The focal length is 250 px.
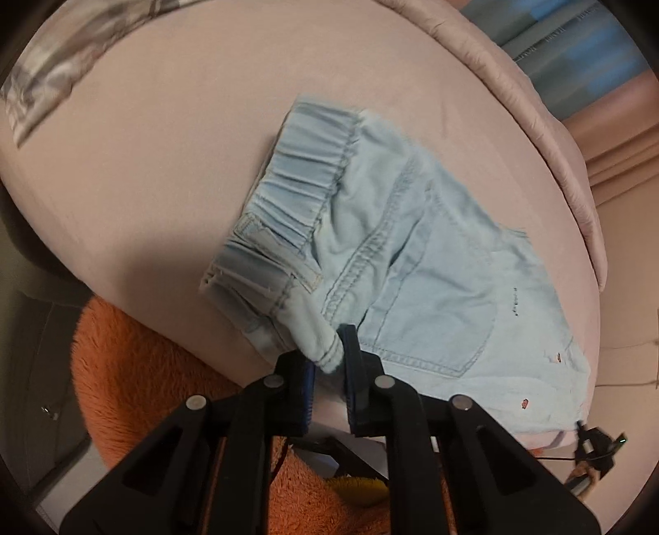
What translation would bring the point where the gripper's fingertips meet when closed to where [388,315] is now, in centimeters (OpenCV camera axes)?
(3.3, -1.0, 0.6)

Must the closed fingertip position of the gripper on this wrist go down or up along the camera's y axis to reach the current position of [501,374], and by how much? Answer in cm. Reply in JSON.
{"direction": "down", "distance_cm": 6.2}

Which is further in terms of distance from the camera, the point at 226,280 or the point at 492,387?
the point at 492,387

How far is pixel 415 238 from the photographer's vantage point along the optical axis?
0.141 meters

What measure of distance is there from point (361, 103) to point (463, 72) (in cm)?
44.5

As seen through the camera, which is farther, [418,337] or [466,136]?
[466,136]

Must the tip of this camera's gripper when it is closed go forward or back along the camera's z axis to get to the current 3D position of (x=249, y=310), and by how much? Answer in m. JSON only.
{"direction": "back", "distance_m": 0.029}

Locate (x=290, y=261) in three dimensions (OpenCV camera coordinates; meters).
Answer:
(-0.014, -0.003, 0.095)

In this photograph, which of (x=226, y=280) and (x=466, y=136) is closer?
(x=226, y=280)

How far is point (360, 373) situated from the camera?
82 mm

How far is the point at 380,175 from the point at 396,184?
0.012m

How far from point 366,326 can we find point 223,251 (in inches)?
3.22

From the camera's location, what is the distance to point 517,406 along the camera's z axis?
0.184 metres

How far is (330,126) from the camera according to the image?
0.099 m

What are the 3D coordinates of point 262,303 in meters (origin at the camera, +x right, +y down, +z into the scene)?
(-0.025, 0.012, 0.092)

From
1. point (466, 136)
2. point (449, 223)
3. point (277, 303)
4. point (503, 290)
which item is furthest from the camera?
point (466, 136)

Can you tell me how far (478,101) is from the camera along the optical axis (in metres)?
0.343

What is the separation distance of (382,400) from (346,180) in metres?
0.087

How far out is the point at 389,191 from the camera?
0.383 ft

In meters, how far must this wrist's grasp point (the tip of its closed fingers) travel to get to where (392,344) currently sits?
0.037

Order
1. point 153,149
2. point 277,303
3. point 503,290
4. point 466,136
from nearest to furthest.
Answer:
point 277,303
point 153,149
point 503,290
point 466,136

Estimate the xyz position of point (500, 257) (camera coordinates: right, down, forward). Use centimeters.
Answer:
(16.0, -1.2, 19.7)

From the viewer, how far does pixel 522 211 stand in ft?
0.917

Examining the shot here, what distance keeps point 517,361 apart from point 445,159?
217 millimetres

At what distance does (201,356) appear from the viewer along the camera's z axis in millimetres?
106

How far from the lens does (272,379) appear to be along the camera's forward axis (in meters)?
0.076

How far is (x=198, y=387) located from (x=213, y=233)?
79mm
